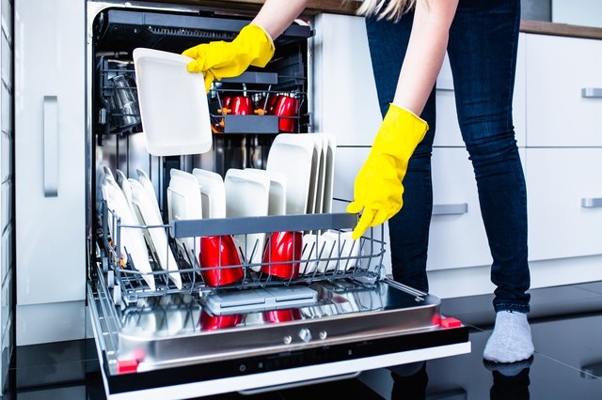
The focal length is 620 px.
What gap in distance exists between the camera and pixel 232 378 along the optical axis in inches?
29.5

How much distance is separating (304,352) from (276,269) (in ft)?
0.74

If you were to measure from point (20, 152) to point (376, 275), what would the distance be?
765 mm

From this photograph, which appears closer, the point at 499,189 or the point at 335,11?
the point at 499,189

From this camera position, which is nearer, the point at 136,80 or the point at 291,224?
the point at 291,224

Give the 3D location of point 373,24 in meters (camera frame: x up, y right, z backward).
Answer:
(0.38, 0.16, -1.34)

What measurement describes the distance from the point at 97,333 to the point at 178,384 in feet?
0.62

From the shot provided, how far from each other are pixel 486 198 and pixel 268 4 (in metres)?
0.59

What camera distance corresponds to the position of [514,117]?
174 cm

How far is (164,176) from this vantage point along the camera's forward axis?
160 cm

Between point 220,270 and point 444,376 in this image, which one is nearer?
point 220,270

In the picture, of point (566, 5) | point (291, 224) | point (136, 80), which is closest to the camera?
point (291, 224)

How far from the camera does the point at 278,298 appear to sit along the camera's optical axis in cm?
92

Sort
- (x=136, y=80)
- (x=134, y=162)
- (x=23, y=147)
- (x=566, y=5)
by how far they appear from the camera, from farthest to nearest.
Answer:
(x=566, y=5), (x=134, y=162), (x=23, y=147), (x=136, y=80)

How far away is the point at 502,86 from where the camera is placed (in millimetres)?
1223

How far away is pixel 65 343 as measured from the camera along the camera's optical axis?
4.44 ft

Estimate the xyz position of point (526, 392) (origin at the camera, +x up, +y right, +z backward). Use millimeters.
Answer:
(-338, 396, -1092)

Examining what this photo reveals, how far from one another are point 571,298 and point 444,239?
42cm

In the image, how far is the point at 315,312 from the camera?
87 centimetres

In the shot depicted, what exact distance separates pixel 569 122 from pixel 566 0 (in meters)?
1.05

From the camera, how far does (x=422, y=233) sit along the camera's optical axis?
1330 mm

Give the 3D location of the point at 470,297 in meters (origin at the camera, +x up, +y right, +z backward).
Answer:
(-0.27, 0.48, -1.75)

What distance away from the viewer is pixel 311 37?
147cm
